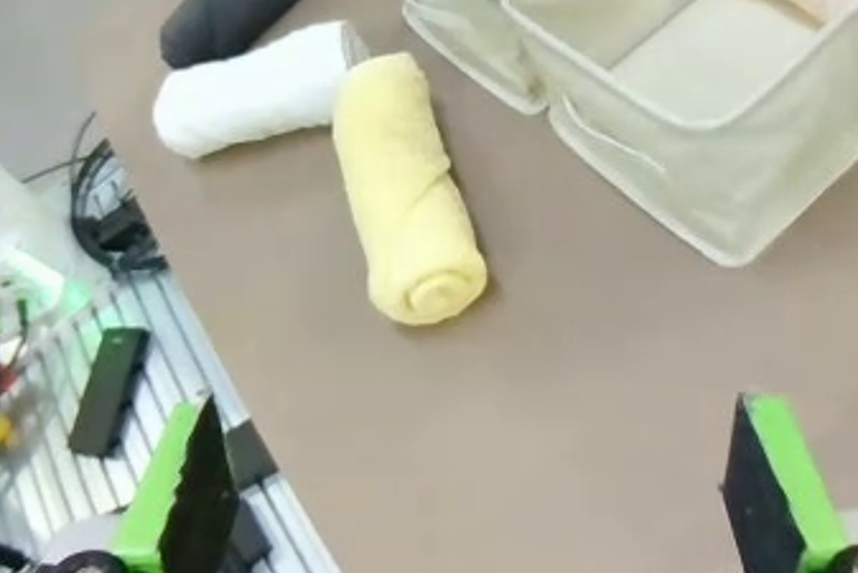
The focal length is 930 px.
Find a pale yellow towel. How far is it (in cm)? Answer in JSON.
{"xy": [426, 268], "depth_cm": 62.6}
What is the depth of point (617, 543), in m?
0.537
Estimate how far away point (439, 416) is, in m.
0.634
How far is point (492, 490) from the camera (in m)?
0.588
